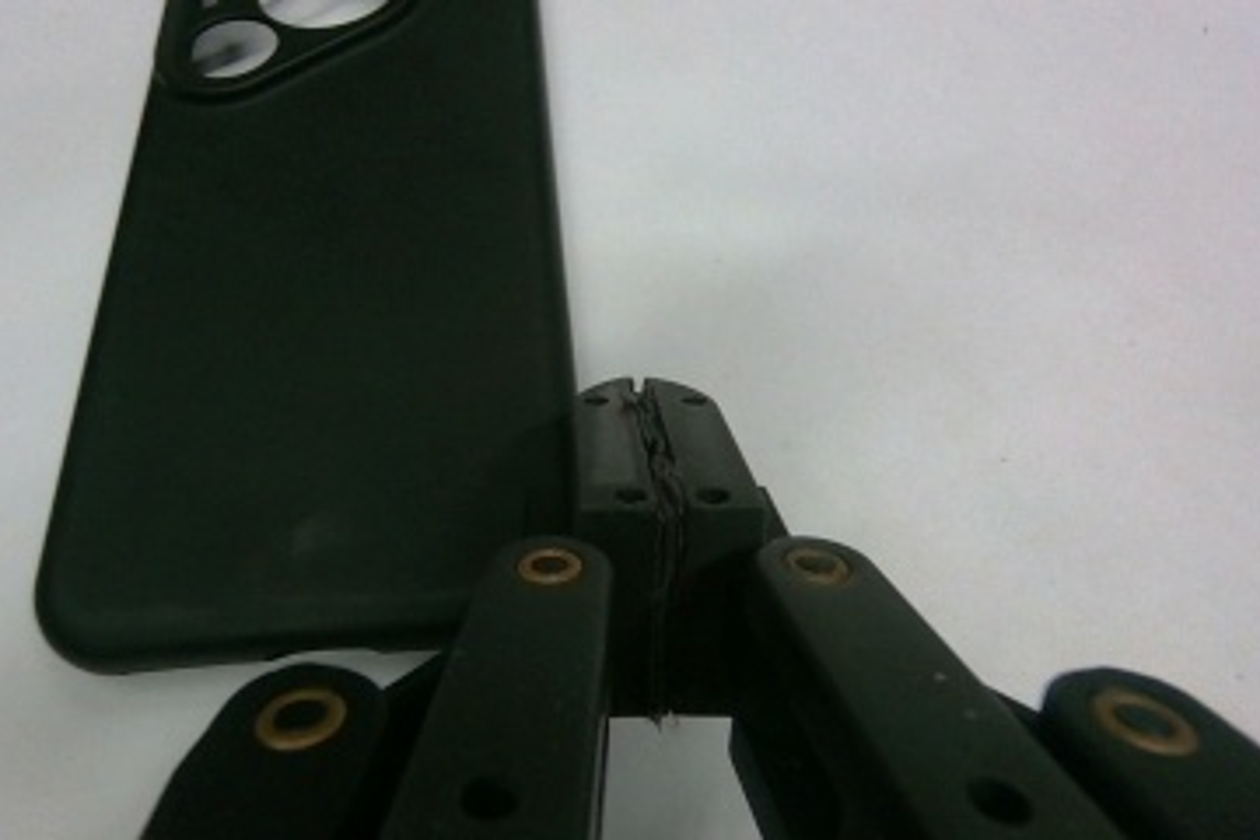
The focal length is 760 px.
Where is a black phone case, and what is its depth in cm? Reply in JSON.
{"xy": [316, 446], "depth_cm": 11.4}
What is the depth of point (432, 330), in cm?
12.2
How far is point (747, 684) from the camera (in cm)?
7.5
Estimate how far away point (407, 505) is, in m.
0.110
